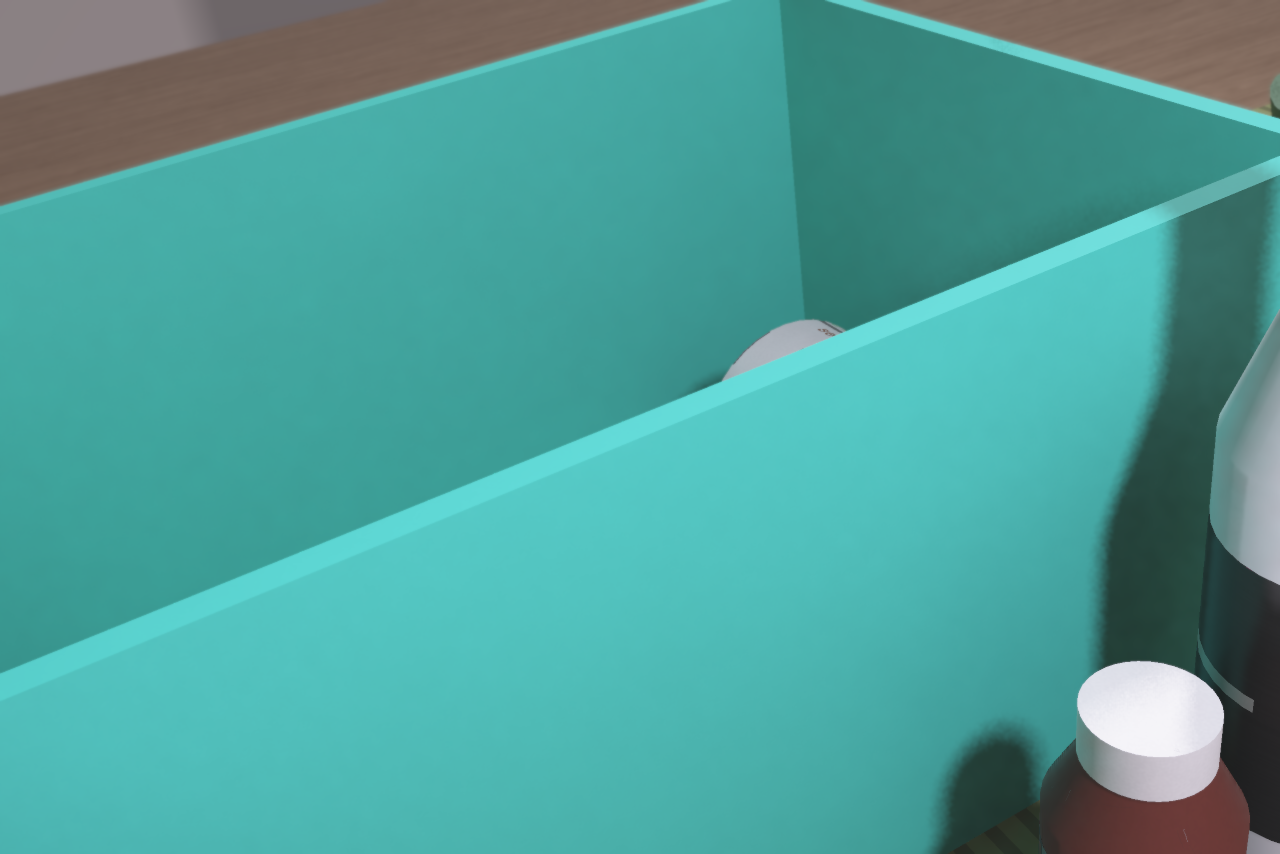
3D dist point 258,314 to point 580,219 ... 128 millimetres
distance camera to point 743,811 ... 358 millimetres
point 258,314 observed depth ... 514 millimetres
